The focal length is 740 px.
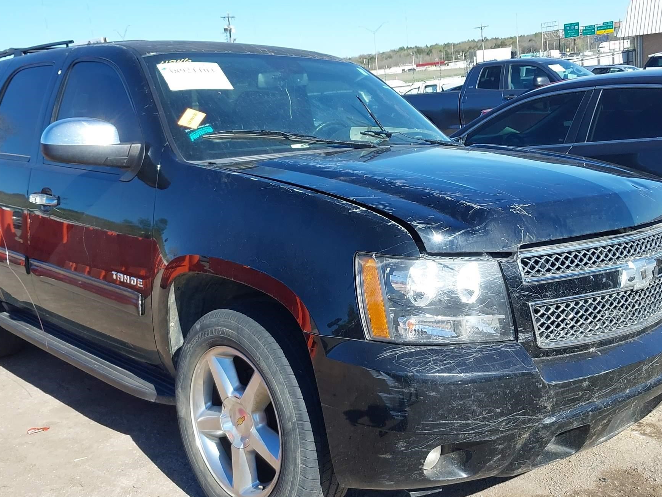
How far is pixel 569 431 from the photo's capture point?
251 cm

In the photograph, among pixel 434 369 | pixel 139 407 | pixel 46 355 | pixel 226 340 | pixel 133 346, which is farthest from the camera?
pixel 46 355

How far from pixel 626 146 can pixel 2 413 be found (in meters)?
4.74

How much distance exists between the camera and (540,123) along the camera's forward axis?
20.7ft

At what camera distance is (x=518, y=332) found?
241 cm

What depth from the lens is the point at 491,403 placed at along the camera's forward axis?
2.32 meters

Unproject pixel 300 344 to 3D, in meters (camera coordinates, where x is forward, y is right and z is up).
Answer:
(2.59, -0.11, -0.34)

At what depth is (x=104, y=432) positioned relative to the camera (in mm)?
3957

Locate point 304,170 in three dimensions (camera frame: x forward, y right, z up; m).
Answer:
(2.91, -0.10, 0.30)

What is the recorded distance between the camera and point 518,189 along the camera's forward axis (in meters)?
2.69

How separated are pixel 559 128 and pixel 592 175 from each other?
131 inches

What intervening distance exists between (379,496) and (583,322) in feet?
4.03

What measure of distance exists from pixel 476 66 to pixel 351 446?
1303cm

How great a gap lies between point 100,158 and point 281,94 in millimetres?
1020

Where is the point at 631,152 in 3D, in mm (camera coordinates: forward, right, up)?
(5675, 2260, 720)

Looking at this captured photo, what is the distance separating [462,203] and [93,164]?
1685 millimetres

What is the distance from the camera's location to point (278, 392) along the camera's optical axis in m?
2.55

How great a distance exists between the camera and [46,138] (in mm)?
3300

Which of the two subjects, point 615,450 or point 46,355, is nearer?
point 615,450

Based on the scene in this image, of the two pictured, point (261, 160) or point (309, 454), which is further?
point (261, 160)

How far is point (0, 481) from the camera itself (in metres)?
3.46

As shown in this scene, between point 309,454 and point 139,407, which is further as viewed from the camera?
point 139,407

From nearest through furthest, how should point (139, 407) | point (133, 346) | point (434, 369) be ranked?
point (434, 369), point (133, 346), point (139, 407)
